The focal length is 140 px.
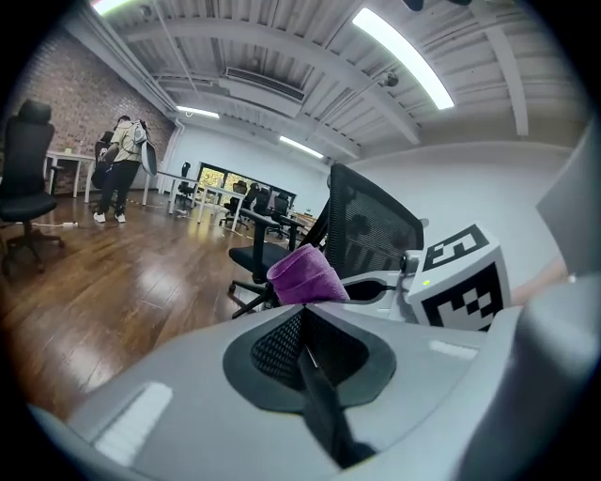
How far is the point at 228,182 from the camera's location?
4.210m

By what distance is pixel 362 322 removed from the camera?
73 millimetres

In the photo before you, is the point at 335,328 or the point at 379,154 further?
the point at 379,154

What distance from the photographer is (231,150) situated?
3.784 meters

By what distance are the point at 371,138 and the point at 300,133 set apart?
75.08 inches

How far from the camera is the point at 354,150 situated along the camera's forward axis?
317.0 centimetres

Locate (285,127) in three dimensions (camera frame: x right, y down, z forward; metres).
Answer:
(-0.411, -3.026, 3.334)

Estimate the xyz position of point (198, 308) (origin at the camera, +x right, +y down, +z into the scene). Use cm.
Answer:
(-70.8, 49.7, 79.8)

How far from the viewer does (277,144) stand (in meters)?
3.764

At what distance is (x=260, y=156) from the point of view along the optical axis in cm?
409.7

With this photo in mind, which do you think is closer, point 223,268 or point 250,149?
point 223,268

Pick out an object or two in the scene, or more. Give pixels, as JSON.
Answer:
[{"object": "person", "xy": [120, 170]}]

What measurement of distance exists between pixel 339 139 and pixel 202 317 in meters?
3.981

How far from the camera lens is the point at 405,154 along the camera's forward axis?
6.886 ft

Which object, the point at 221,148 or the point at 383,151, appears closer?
the point at 383,151

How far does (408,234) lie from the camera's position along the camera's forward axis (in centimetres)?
41.4

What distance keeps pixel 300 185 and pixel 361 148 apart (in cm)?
226.6

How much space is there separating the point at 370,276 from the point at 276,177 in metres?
4.822
